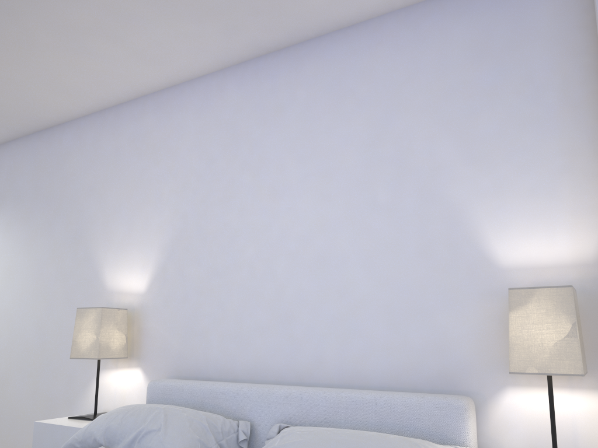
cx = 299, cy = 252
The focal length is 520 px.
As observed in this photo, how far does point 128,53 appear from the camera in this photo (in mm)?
2731

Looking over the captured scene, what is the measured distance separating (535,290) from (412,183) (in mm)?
743

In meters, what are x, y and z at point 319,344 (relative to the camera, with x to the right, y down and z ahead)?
(0.09, 0.42, 2.32)

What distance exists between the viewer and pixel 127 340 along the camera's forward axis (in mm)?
2868

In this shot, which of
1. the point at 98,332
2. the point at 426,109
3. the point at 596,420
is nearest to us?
the point at 596,420

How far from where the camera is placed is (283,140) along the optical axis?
8.48 ft

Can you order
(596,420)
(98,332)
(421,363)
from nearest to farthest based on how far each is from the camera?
(596,420) → (421,363) → (98,332)

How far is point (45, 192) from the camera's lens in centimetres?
359

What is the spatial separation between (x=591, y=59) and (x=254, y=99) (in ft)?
5.08

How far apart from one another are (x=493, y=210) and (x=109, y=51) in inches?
82.1

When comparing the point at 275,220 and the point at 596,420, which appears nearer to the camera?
the point at 596,420

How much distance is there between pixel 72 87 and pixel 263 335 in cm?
192

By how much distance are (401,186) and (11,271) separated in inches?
114

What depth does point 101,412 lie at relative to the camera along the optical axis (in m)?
2.98

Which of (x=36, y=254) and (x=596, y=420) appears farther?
(x=36, y=254)

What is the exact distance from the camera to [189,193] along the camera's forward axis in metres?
2.87

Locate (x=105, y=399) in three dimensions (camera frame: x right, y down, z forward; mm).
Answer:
(-1111, 853, 2976)

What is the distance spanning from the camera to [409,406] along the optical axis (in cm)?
190

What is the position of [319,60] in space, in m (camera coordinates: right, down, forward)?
(0.10, -0.94, 2.55)

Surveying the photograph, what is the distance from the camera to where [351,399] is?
2.02m

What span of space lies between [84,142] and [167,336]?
1532 millimetres

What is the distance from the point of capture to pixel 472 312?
6.54ft

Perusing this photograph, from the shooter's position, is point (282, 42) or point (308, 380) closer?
point (308, 380)
